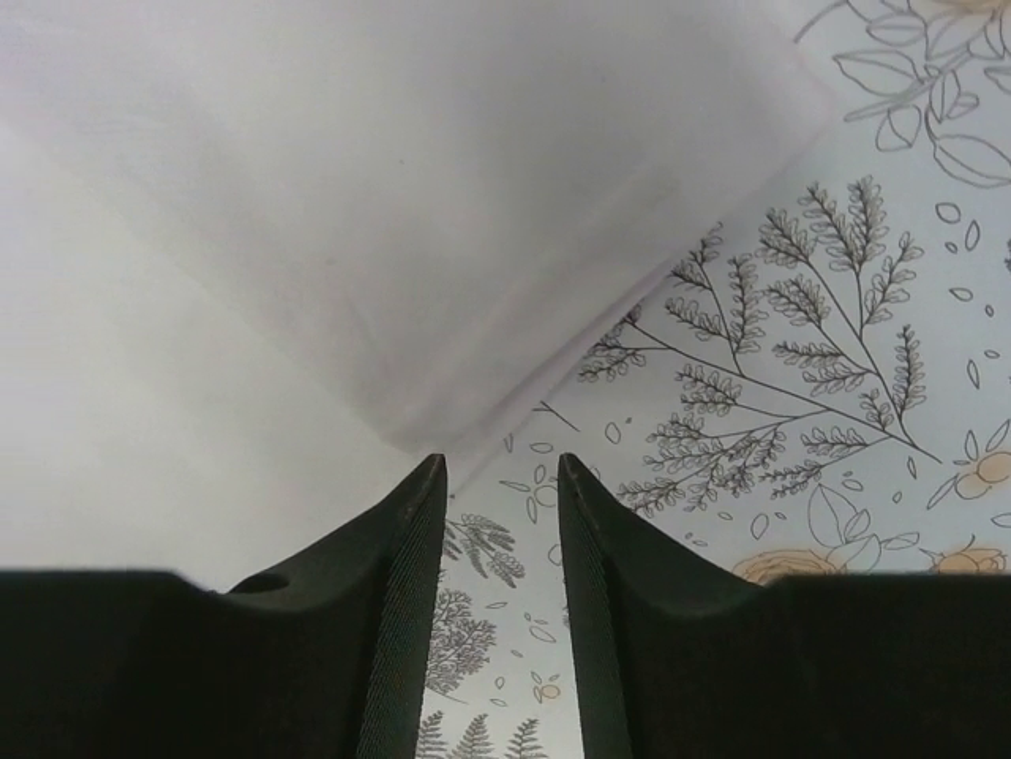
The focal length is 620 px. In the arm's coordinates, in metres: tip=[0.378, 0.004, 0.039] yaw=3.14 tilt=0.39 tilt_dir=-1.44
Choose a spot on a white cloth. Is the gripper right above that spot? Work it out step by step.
White cloth: pixel (408, 185)
Where the gripper would land: (506, 409)
Error right in the image: about -0.023 m
Error up in the image: about 0.061 m
Image right, in the arm's axes = (cos(yaw), sin(yaw)) = (cos(3.14), sin(3.14)) = (-1.000, 0.002)
Image up, in the arm's axes = (-sin(yaw), cos(yaw)) = (-0.002, -1.000)
Move = error right * image right + error up * image up = -0.023 * (-1.000, 0.002) + 0.061 * (-0.002, -1.000) = (0.023, -0.061) m
New position = tip + move = (0.378, 0.004) + (0.023, -0.061) = (0.401, -0.057) m
Length of the move = sqrt(0.023^2 + (-0.061)^2) = 0.065 m
Lined up (within 0.02 m)? 0.065 >= 0.02, so no
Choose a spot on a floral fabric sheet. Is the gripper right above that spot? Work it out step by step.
Floral fabric sheet: pixel (798, 407)
Where the gripper would land: (506, 409)
Error right in the image: about 0.079 m
Error up in the image: about 0.004 m
Image right, in the arm's axes = (cos(yaw), sin(yaw)) = (cos(3.14), sin(3.14)) = (-1.000, 0.002)
Image up, in the arm's axes = (-sin(yaw), cos(yaw)) = (-0.002, -1.000)
Move = error right * image right + error up * image up = 0.079 * (-1.000, 0.002) + 0.004 * (-0.002, -1.000) = (-0.079, -0.004) m
New position = tip + move = (0.378, 0.004) + (-0.079, -0.004) = (0.299, 0.000) m
Length of the move = sqrt((-0.079)^2 + (-0.004)^2) = 0.079 m
Lined up (within 0.02 m)? 0.079 >= 0.02, so no
